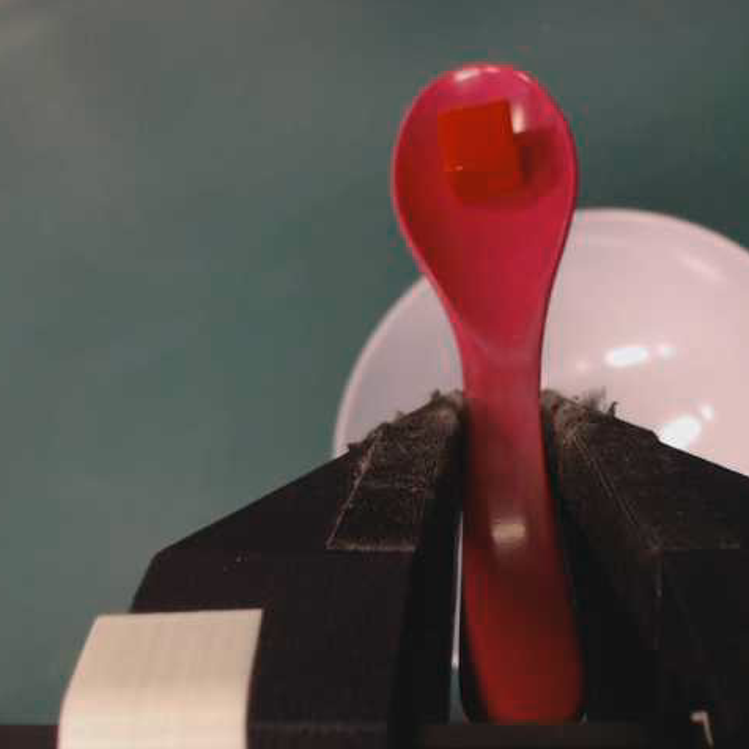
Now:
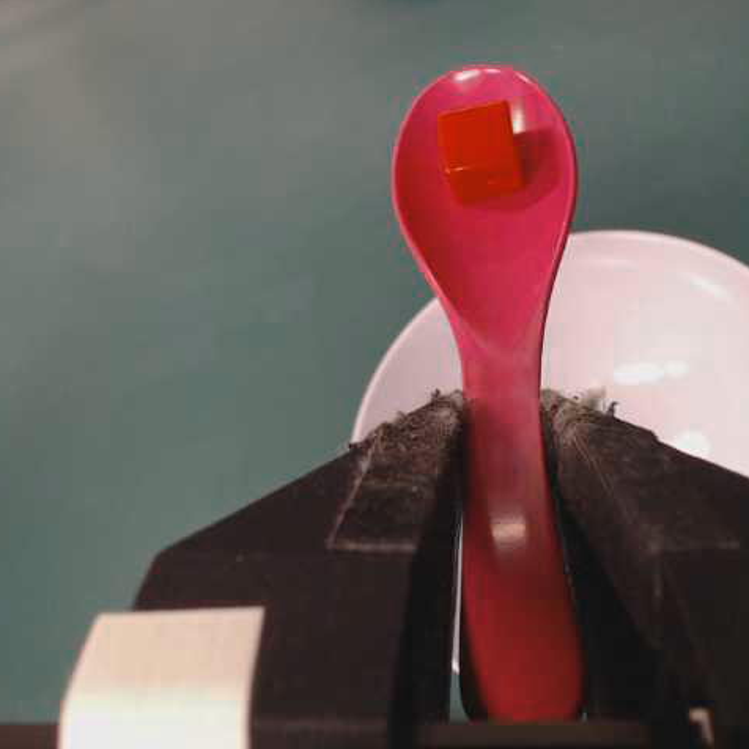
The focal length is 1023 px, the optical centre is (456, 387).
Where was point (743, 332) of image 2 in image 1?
[736, 316]
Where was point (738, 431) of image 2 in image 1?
[731, 416]
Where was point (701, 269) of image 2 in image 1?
[693, 252]
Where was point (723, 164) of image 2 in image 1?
[716, 143]
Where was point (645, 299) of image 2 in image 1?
[637, 282]
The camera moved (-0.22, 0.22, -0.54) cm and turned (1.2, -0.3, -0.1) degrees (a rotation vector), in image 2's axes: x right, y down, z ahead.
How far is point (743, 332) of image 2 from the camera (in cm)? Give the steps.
Same point in image 1: (736, 316)
Lens distortion: small
Corrected for the turn = (736, 316) rotated by (-1.2, 0.3, 0.1) degrees = (742, 338)
Parallax in y = 338 − 332 = 6 px, too small to triangulate
Estimated depth ≈ 33.1 cm
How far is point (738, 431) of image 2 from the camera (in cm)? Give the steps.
Same point in image 1: (731, 416)
Lens distortion: small
Corrected for the turn = (731, 416) rotated by (-1.2, 0.3, 0.1) degrees = (737, 438)
Parallax in y = 438 − 431 = 7 px, too small to triangulate
Estimated depth ≈ 34.2 cm
